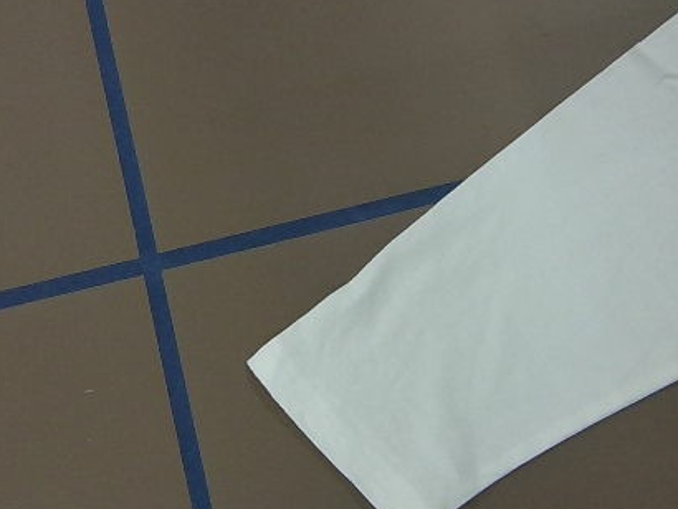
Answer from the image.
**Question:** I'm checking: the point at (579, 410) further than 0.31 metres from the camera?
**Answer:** yes

